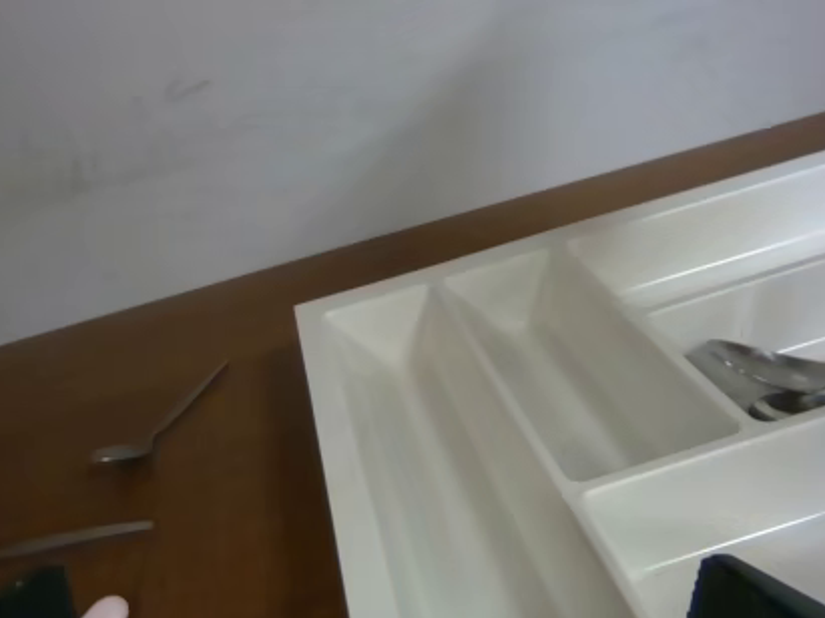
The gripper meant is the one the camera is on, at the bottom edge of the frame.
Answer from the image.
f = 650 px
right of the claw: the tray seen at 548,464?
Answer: yes
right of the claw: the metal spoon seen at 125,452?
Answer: no
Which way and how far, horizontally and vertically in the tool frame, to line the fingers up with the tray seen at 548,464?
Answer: 66 mm to the right, 83 mm down
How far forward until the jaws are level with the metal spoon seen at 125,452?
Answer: 278 mm
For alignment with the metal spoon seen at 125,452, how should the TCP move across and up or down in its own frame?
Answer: 169 mm to the left, 163 mm down
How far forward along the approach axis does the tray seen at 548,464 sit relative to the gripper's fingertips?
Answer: 151 mm
